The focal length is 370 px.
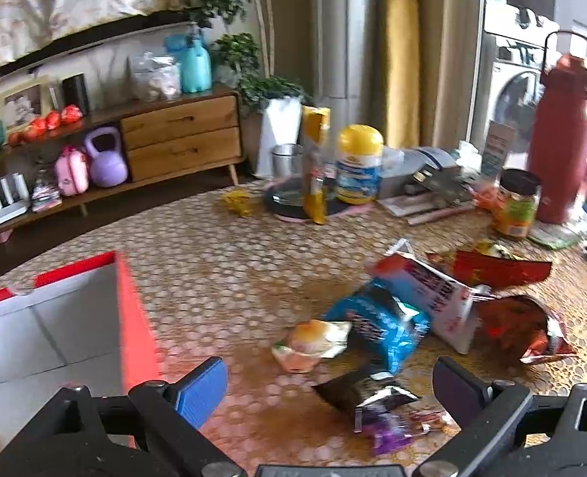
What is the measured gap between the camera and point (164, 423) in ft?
0.238

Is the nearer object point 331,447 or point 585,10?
point 331,447

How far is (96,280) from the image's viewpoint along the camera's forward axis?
27.6 cm

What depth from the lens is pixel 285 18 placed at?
149.5 cm

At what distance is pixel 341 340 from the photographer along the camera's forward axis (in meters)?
0.292

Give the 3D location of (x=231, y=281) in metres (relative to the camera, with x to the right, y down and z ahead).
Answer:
(-0.068, 0.046, 0.400)

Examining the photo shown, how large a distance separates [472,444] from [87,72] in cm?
193.5

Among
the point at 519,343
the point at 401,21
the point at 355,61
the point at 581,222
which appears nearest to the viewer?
the point at 519,343

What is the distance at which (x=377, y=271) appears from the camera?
347 millimetres

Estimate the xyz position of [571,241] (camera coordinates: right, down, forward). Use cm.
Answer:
(39.6, -0.5, 42.4)

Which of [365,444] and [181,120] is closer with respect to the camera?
[365,444]

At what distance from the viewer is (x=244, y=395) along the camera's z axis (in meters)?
0.277

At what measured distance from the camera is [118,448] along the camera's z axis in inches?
2.29

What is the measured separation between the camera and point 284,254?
17.27 inches

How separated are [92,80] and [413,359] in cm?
183.0

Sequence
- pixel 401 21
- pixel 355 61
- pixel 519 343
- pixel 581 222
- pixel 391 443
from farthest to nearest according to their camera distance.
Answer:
1. pixel 355 61
2. pixel 401 21
3. pixel 581 222
4. pixel 519 343
5. pixel 391 443

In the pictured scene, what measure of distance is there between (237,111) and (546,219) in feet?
4.292

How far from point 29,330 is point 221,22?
1.592 meters

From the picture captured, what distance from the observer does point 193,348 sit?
32.2 cm

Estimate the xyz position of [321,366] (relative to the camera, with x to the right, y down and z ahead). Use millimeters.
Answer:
(22, 106, 298)

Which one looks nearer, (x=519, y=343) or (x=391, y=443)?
(x=391, y=443)

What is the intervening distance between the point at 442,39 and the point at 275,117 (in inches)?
30.78

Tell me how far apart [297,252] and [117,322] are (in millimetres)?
222
